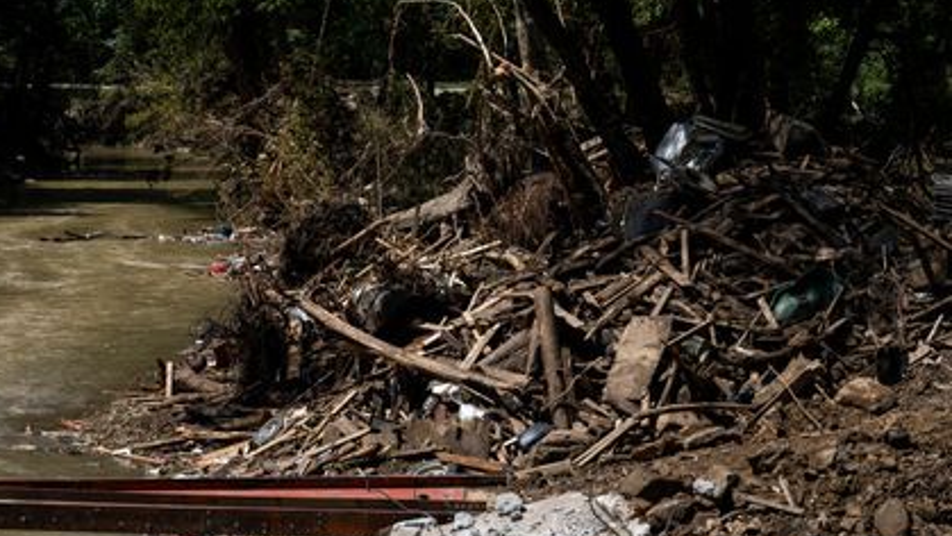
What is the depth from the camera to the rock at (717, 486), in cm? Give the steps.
Opposite edges: (690, 486), (736, 486)
True span across the view ≈ 25.0 cm
Apparent span = 736 − 690 = 46 px
Focal length ≈ 1560 px
Depth = focal length × true span ÷ apparent span = 1560 × 25.0 ÷ 46 = 847.8 cm
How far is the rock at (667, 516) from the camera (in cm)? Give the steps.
Opposite edges: (647, 523), (695, 503)
True span across the view ≈ 28.0 cm
Apparent span = √((695 − 647)² + (523 − 503)²) = 52 px
Depth = focal length × true span ÷ apparent span = 1560 × 28.0 ÷ 52 = 840.0 cm
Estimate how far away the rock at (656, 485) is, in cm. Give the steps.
Opposite edges: (625, 476), (684, 489)
True span across the view ≈ 33.9 cm
Apparent span = √((684 − 625)² + (489 − 476)²) = 60 px
Depth = focal length × true span ÷ apparent span = 1560 × 33.9 ÷ 60 = 881.4 cm
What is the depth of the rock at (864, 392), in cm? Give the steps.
Opposite edges: (838, 389), (894, 402)
True span across the view ≈ 35.1 cm
Apparent span = √((894 − 838)² + (402 − 389)²) = 57 px
Depth = focal length × true span ÷ apparent span = 1560 × 35.1 ÷ 57 = 960.6 cm
